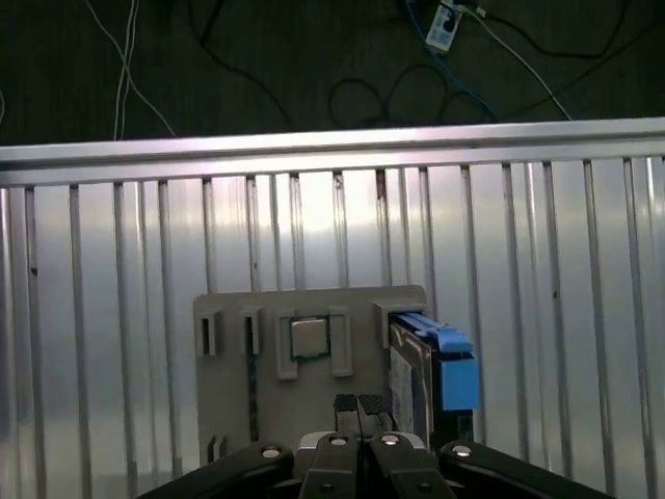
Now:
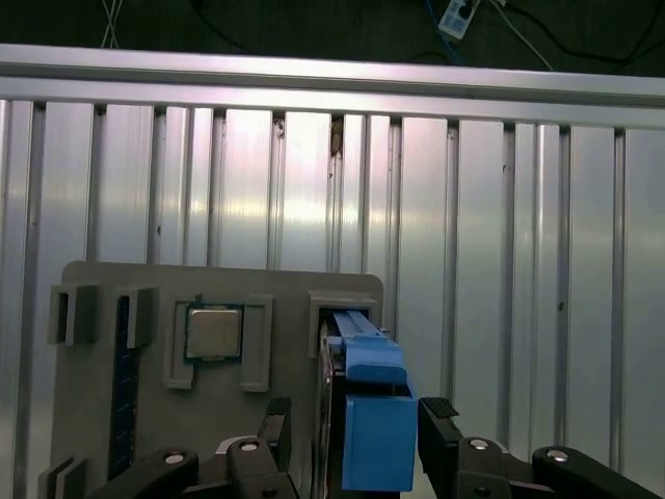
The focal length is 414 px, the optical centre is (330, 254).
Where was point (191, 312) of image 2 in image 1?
[292, 324]
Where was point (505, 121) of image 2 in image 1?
[502, 162]
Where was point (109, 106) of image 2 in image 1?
[213, 178]
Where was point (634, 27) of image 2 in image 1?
[604, 25]
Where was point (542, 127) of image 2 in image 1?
[530, 164]
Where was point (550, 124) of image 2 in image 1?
[535, 161]
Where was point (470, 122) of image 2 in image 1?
[477, 166]
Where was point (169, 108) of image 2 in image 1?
[257, 176]
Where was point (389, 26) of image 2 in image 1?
[381, 44]
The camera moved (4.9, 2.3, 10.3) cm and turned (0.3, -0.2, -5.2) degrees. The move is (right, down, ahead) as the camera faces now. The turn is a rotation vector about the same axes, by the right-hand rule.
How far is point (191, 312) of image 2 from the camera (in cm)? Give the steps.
In image 1: (292, 324)
Lens distortion: small
Without the rotation = (292, 324) rotated by (-0.3, 0.2, 5.2) degrees = (287, 323)
Shift in x = 287 - 191 = 96 px
Pixels from centre = 287 - 330 = -43 px
Depth = (focal length * move right - pixels from centre * move ahead) / shift = (414 * 4.9 - (-43) * 10.3) / 96 = (2028.6 - (-442.9)) / 96 = 2471.5 / 96 = 25.7 cm
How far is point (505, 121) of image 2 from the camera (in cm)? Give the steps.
In image 1: (502, 162)
Lens distortion: small
Without the rotation = (502, 162) rotated by (-0.3, 0.2, 5.2) degrees = (511, 180)
Shift in y = 180 - 121 = 59 px
Pixels from centre = 180 - 254 = -74 px
Depth = (focal length * move down - pixels from centre * move ahead) / shift = (414 * 2.3 - (-74) * 10.3) / 59 = (952.2 - (-762.2)) / 59 = 1714.4 / 59 = 29.1 cm
